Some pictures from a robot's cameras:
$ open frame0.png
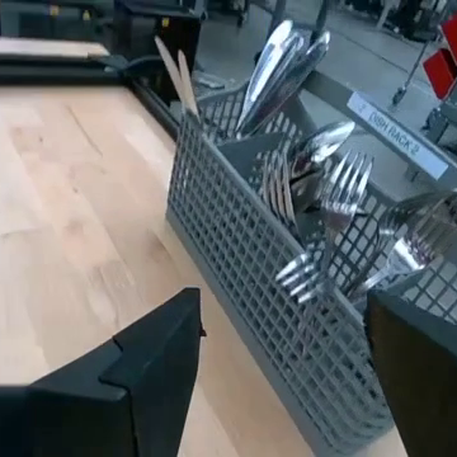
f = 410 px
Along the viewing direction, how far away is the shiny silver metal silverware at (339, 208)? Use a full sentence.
Measured from the camera, the shiny silver metal silverware at (339, 208) is 12.7 in away.
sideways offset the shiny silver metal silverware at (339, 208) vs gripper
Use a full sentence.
With respect to the gripper tips, the lateral displacement of the shiny silver metal silverware at (339, 208) is 2.4 in right.
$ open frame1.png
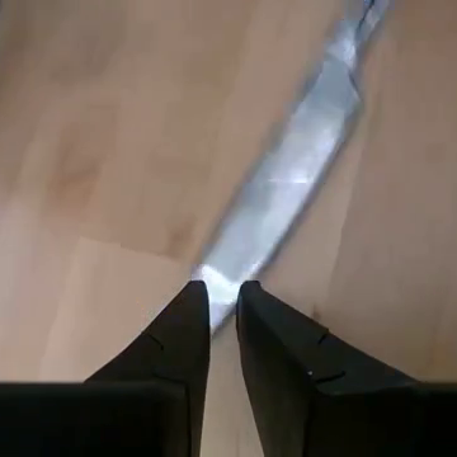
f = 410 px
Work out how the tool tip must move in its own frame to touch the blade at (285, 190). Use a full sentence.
For the tool tip to get to the blade at (285, 190), move it 0.8 in right, 0.9 in up and 1.2 in forward.
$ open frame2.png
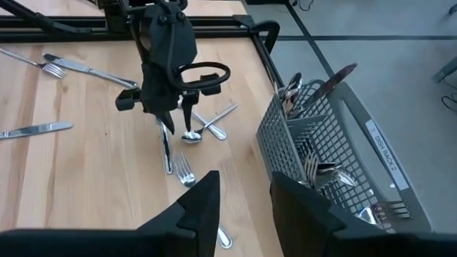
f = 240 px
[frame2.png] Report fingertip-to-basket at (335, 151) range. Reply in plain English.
Straight-line range from the fingertips to the basket at (335, 151): 13.7 in.
